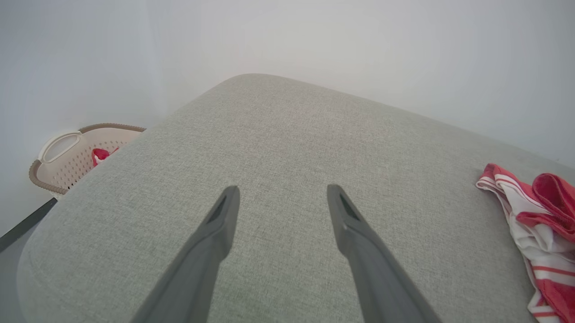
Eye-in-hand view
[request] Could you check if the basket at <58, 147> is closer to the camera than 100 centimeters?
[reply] Yes.
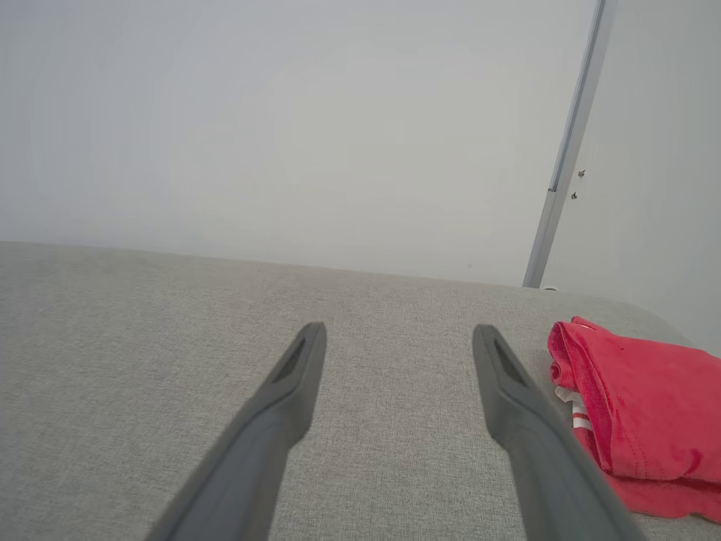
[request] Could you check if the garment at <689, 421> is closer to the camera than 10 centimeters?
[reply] No.
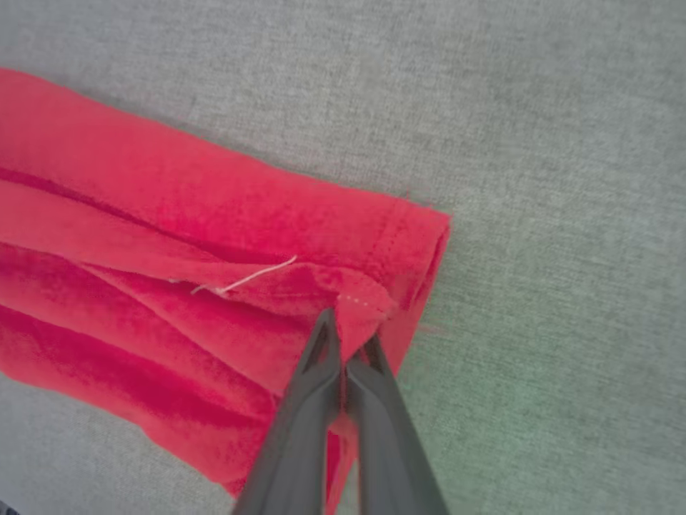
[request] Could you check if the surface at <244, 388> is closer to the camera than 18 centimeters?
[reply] Yes.
